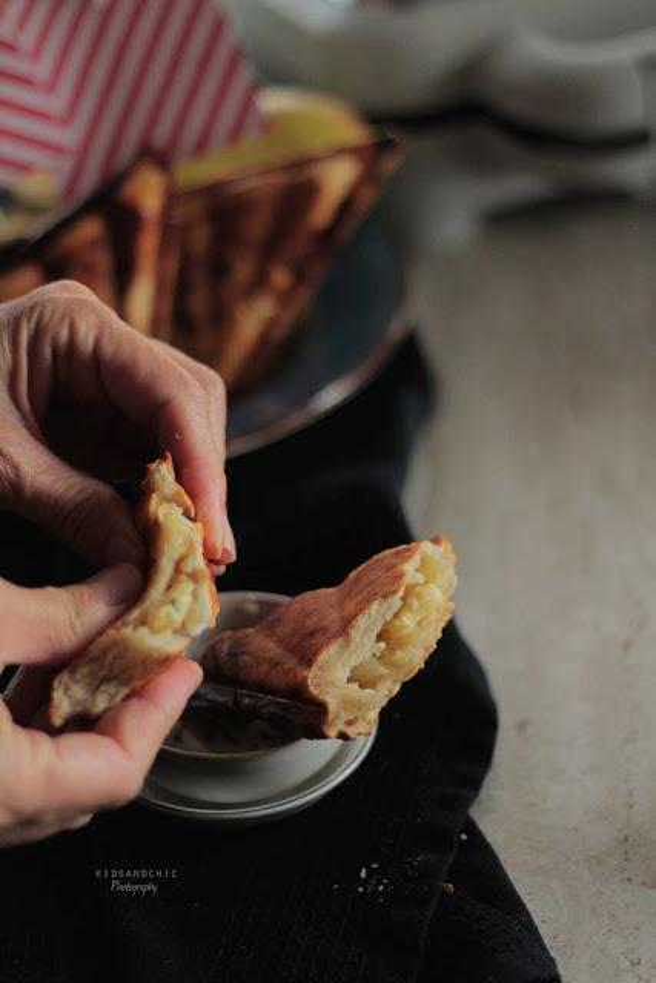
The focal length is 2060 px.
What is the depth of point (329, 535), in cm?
77.9
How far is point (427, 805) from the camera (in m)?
0.663
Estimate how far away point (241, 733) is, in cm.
65.8
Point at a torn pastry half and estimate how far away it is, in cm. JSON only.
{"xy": [151, 615], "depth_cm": 58.4}
